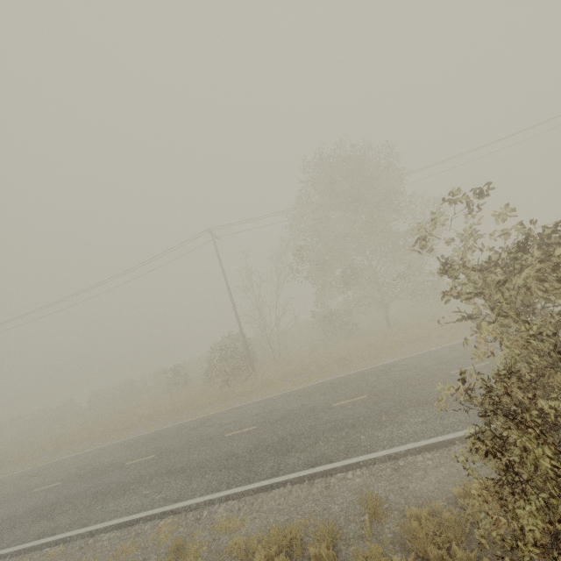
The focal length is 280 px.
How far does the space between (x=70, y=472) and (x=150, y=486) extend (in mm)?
7311

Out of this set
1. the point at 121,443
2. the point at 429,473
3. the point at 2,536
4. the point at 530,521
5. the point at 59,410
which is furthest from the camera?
the point at 59,410

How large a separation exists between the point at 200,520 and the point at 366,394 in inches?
293

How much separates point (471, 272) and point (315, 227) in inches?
650

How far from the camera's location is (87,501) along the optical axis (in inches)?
429

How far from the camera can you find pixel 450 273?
5.72 meters

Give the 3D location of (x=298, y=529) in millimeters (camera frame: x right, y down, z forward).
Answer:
(432, 5980, 6750)

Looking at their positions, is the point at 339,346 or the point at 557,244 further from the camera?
the point at 339,346

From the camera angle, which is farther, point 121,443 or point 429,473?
point 121,443

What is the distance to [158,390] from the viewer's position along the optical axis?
2764 centimetres

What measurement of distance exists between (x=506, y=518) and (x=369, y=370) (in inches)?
433

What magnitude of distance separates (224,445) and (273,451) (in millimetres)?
2711

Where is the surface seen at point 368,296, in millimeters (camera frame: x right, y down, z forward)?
(7150, 1316, 22766)

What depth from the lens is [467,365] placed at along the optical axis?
11.5m

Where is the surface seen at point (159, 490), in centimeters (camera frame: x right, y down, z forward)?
(-431, 751, 1004)

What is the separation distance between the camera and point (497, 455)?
3416 millimetres

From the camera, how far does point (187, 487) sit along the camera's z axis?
967cm

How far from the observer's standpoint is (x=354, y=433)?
31.3 feet

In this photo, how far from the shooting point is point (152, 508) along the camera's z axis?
921cm

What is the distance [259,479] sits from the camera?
29.1ft

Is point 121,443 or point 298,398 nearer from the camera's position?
point 298,398

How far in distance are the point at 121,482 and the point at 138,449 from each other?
9.97 ft

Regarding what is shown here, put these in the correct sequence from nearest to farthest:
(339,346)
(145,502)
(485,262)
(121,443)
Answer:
(485,262), (145,502), (121,443), (339,346)
